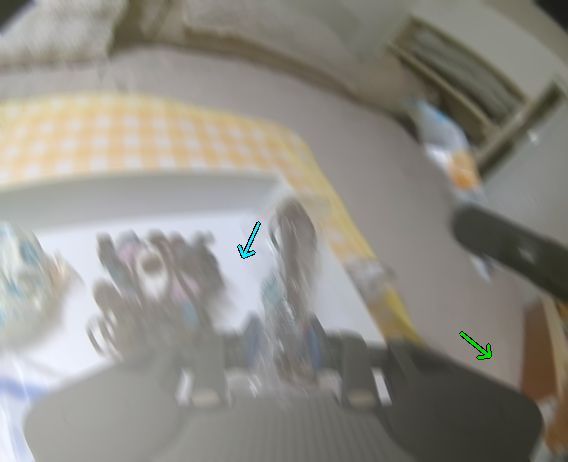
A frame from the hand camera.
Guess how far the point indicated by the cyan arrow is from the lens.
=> around 0.24 m
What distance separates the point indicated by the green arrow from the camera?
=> around 0.40 m
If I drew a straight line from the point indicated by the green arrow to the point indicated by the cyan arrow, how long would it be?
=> around 0.53 m
